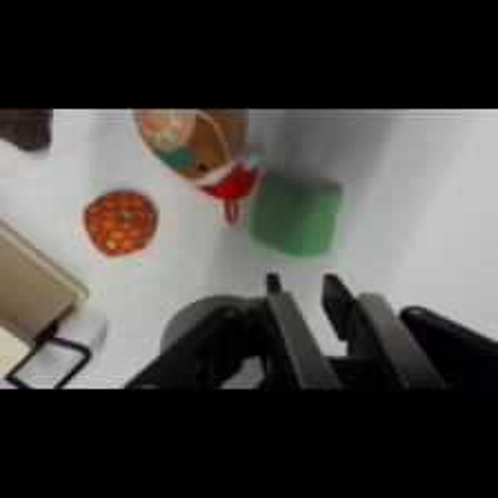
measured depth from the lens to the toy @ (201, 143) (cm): 22.6
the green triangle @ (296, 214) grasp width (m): 0.091
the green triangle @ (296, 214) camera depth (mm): 283
